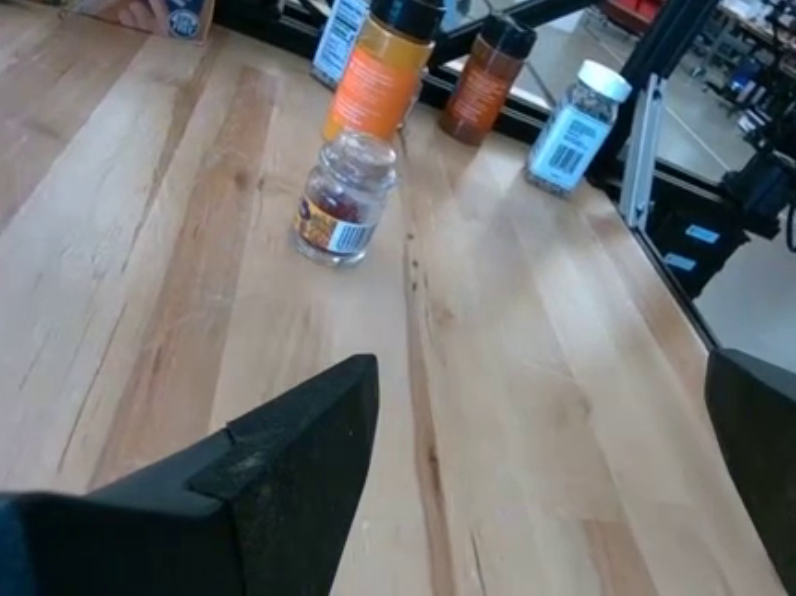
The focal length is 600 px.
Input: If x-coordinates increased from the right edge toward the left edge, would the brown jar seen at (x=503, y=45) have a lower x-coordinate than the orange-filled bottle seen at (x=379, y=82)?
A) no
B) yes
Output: B
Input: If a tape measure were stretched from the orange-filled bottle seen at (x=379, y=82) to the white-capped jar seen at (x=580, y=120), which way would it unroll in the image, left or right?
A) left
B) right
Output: B
